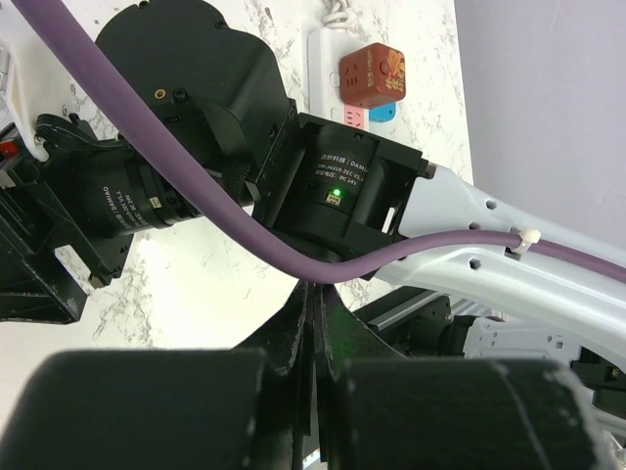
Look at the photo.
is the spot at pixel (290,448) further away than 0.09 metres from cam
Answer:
nope
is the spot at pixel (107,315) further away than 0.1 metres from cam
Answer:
yep
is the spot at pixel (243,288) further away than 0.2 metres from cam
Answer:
yep
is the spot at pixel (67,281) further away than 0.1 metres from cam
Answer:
yep
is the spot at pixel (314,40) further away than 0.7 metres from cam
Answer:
nope
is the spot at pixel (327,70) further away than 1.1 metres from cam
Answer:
nope
